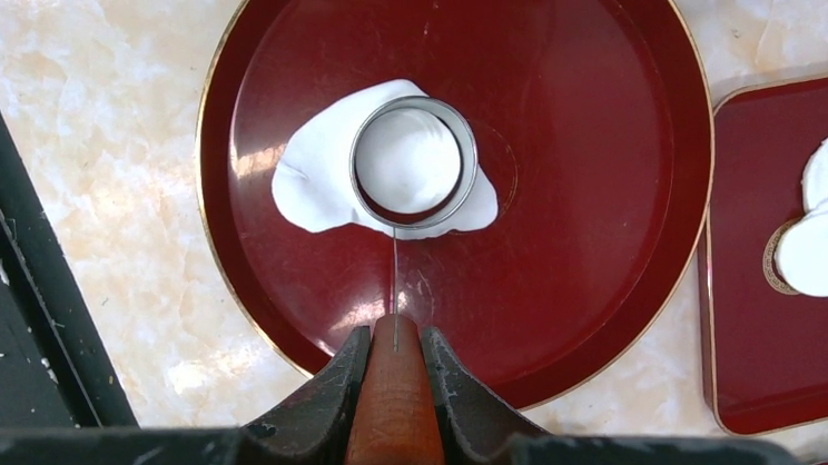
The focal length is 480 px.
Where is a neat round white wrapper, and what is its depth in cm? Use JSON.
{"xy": [822, 245], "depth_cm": 32.9}
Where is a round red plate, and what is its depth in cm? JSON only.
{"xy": [570, 77], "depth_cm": 29.3}
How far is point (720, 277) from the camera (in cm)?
33.4
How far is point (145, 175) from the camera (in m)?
0.281
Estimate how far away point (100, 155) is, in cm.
27.6
